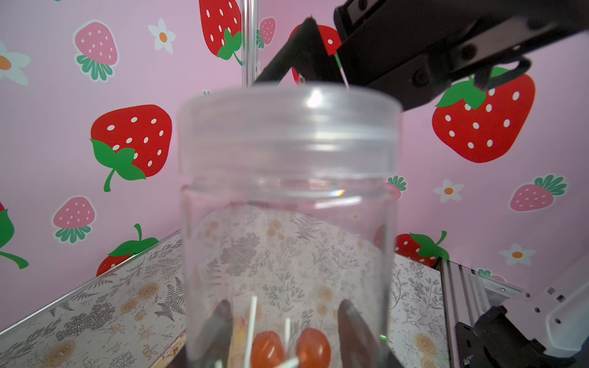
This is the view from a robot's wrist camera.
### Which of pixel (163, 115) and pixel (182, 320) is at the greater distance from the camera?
pixel (163, 115)

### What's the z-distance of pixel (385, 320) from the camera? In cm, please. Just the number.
40.6

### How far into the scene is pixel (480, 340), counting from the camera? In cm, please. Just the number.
32.9

